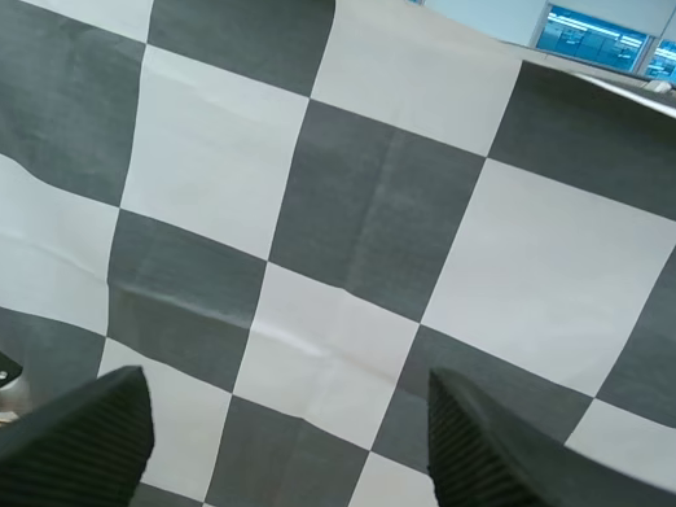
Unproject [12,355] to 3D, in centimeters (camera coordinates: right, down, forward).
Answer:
(-37.4, 11.8, 57.8)

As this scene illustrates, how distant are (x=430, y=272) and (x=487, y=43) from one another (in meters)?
0.191

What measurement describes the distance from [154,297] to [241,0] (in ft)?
0.980

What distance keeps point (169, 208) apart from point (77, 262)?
0.128 m

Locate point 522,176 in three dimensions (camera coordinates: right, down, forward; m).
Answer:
(0.148, -0.062, 0.400)

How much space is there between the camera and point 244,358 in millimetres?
522

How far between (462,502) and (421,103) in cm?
36.2

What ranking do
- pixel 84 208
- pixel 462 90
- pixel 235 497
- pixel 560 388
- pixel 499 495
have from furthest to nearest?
pixel 235 497
pixel 84 208
pixel 560 388
pixel 462 90
pixel 499 495

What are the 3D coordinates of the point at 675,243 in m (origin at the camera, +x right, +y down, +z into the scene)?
(0.259, -0.008, 0.378)

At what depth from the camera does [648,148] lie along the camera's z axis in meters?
0.368

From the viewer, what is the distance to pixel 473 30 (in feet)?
1.245

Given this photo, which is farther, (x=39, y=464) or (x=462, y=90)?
(x=462, y=90)

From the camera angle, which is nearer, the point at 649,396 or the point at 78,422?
the point at 78,422

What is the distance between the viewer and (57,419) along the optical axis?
0.086 m

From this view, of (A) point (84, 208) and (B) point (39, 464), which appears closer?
(B) point (39, 464)

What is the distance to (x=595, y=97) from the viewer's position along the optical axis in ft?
1.215

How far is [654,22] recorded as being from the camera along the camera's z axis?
2959 millimetres

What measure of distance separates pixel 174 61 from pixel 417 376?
364 millimetres

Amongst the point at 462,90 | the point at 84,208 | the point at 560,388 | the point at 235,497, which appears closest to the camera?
the point at 462,90

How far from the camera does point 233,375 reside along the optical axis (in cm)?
53.0

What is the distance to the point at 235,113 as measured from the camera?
44.8 centimetres

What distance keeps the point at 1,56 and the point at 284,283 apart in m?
0.340

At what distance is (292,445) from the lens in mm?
541
